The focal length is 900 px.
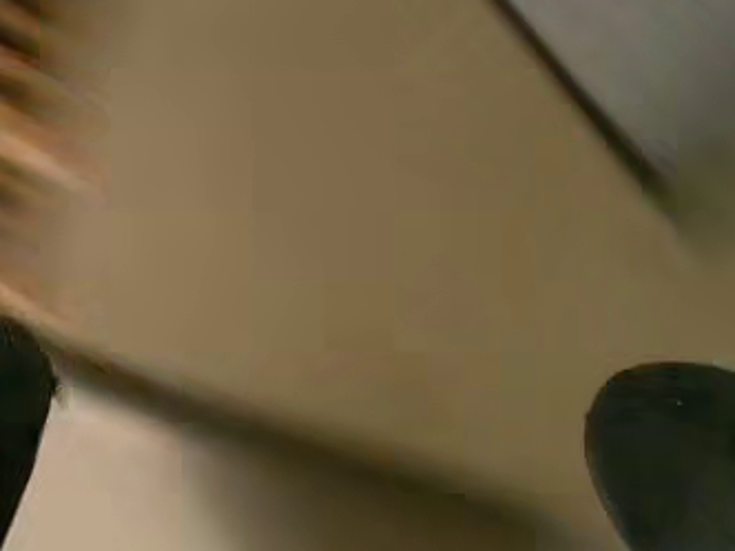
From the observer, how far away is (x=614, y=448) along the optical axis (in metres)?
0.099

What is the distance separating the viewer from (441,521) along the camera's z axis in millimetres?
908

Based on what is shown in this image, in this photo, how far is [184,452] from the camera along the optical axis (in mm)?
845

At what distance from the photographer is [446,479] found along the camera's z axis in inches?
35.61

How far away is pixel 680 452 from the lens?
0.283 feet

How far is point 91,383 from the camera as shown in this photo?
83.8 centimetres
